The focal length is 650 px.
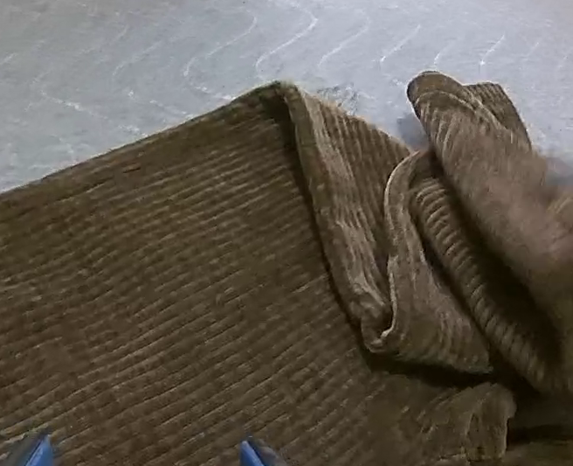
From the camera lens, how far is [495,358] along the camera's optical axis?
32.6 centimetres

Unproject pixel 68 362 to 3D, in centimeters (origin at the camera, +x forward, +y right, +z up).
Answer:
(27.9, -9.7, -5.8)

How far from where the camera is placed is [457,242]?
35.5cm

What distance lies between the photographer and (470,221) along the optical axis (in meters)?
0.354

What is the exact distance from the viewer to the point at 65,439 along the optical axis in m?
0.255

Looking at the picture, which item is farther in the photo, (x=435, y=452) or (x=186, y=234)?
(x=186, y=234)

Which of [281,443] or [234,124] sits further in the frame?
[234,124]

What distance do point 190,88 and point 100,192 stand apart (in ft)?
0.453

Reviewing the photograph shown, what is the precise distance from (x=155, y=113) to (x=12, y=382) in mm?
223

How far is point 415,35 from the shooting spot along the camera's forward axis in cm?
57.2

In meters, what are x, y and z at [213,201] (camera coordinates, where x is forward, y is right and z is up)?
(0.361, -0.040, 0.017)

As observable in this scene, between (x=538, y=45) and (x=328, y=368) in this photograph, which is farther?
(x=538, y=45)

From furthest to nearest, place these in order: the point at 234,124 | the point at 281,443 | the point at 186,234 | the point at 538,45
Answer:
the point at 538,45
the point at 234,124
the point at 186,234
the point at 281,443

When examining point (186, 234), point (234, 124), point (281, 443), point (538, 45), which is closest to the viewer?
point (281, 443)

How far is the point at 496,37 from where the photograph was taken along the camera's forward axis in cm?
61.4

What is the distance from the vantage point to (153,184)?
1.179 feet

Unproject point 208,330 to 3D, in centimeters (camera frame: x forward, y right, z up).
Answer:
(30.7, -3.7, -4.6)

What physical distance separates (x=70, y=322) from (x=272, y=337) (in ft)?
0.319

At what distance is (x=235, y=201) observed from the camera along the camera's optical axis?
36.4cm

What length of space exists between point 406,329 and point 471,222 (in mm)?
77

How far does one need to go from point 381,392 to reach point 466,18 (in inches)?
17.81

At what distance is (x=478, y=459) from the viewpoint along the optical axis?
11.27 inches

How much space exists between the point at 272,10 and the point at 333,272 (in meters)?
0.294
